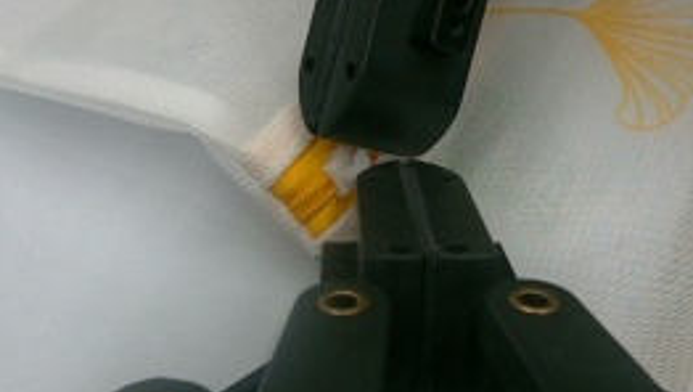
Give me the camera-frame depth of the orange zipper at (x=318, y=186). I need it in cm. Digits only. 10
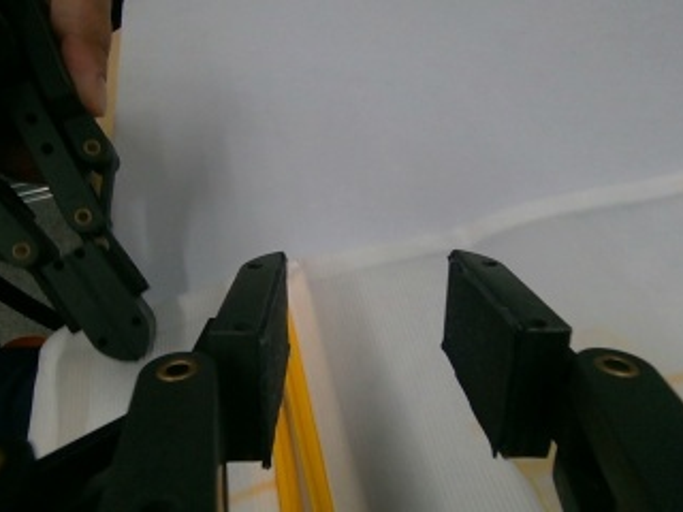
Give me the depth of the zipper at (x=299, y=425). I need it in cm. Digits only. 14
